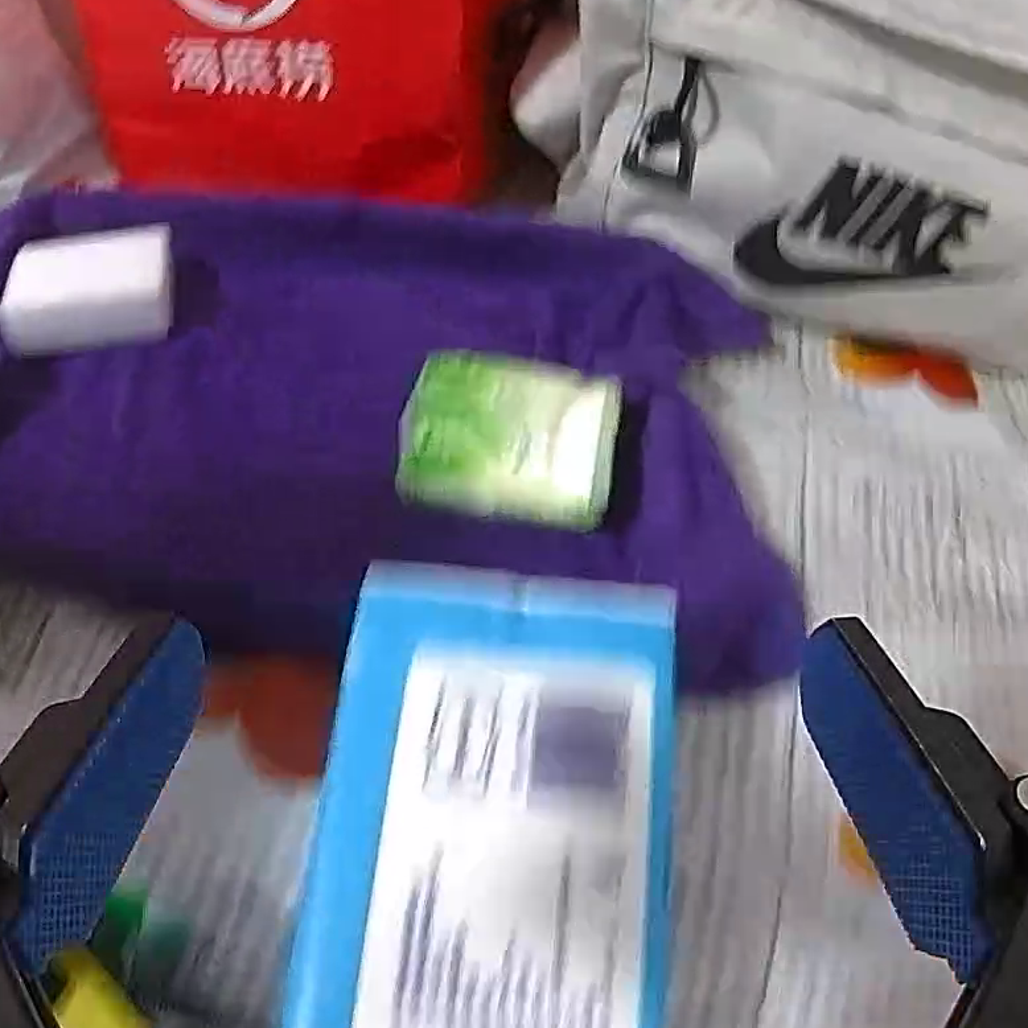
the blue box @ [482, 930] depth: 15.9cm.
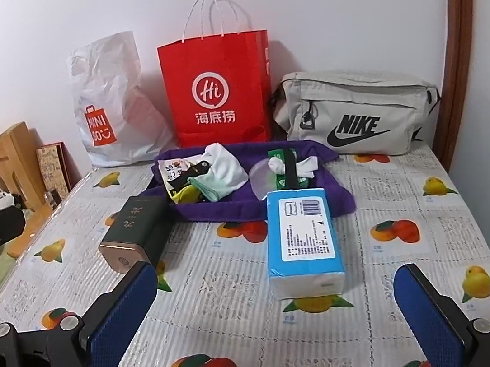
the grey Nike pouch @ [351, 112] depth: 56.5cm.
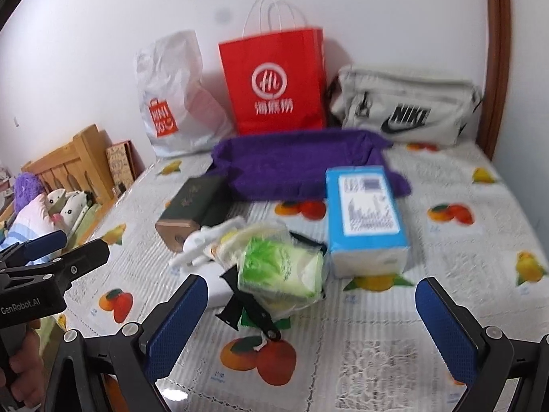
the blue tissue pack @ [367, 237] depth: 26.8cm.
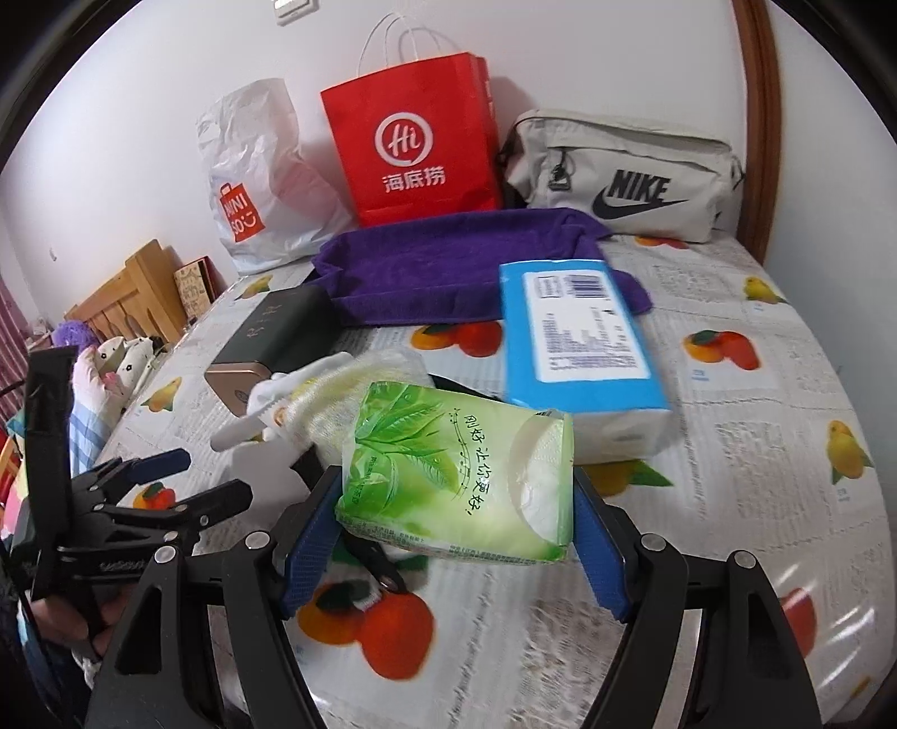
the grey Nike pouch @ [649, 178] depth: 35.0cm.
